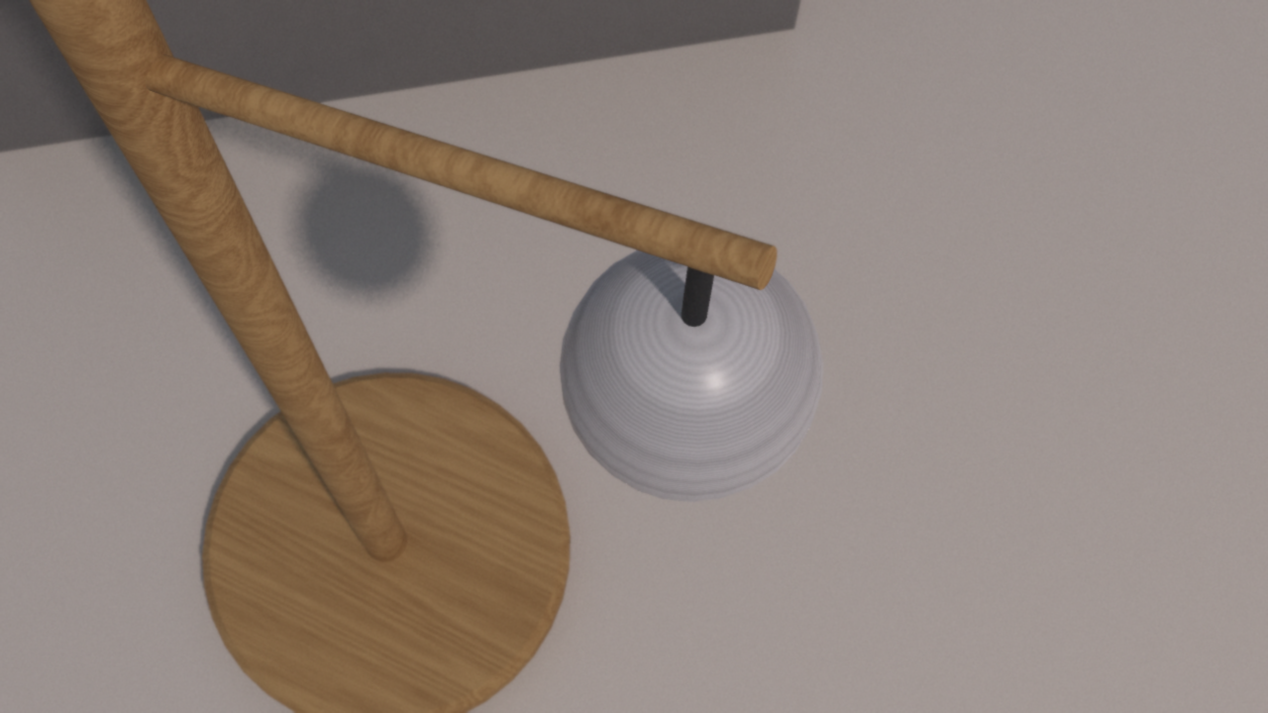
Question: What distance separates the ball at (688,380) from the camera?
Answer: 0.196 meters

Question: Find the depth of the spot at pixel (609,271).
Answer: 0.210 meters

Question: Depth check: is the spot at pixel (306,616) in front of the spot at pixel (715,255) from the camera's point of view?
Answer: No

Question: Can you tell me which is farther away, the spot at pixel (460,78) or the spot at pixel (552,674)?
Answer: The spot at pixel (460,78)

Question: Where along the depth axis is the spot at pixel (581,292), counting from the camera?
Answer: 0.518 meters

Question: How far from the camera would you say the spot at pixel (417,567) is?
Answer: 0.468 meters

